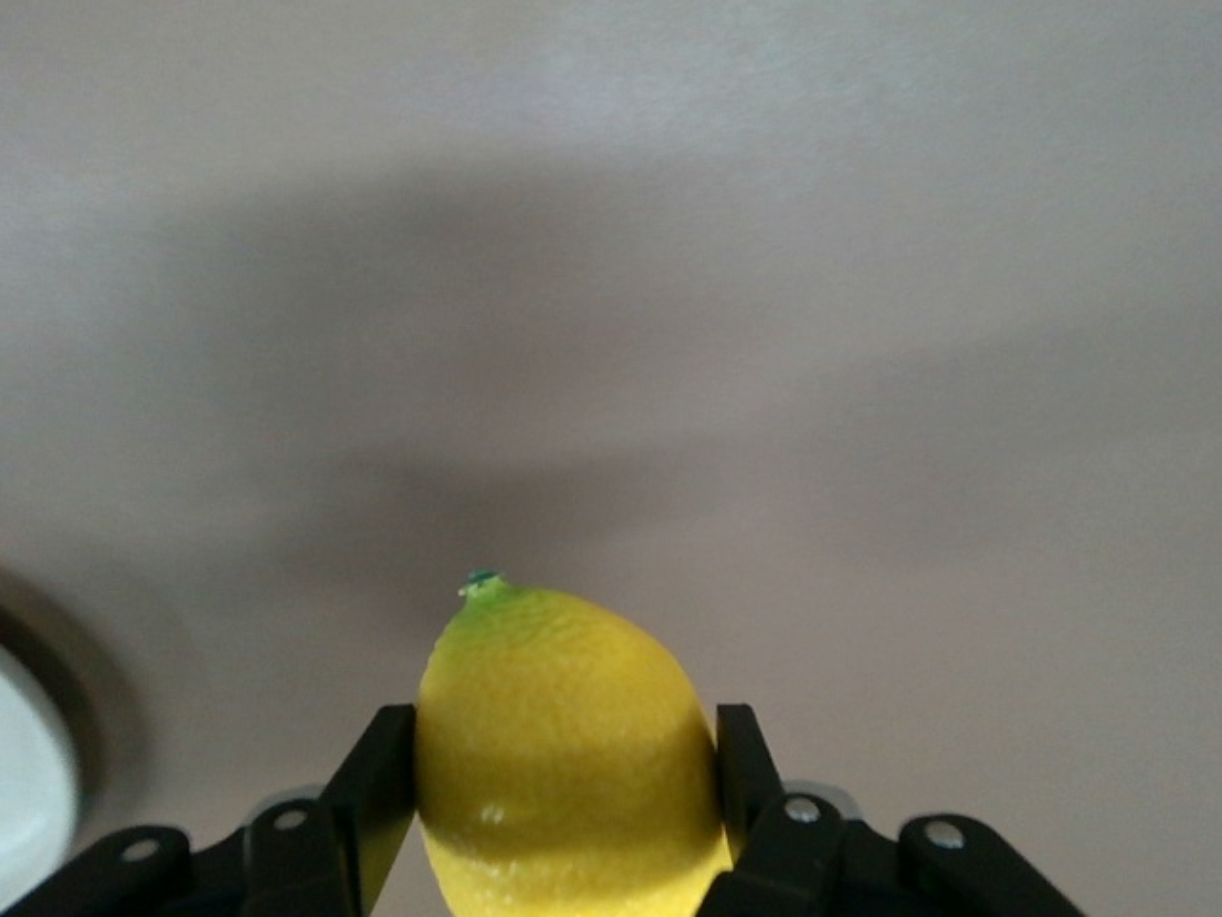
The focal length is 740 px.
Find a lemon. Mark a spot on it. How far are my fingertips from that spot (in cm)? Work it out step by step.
Where the fingertips would meet: pixel (566, 730), depth ≈ 16.4 cm
Lemon: pixel (566, 774), depth ≈ 12.5 cm
Forward = object depth - fingertip depth = 12.5 - 16.4 = -3.9 cm
Right of the fingertips ≈ 0.2 cm
Down from the fingertips ≈ -0.7 cm
Distance = √(forward² + right² + down²) = √((-3.9)² + 0.2² + (-0.7)²) = 4.0 cm
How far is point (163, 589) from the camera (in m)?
0.31
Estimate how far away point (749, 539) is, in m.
0.32
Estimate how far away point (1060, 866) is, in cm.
39.7
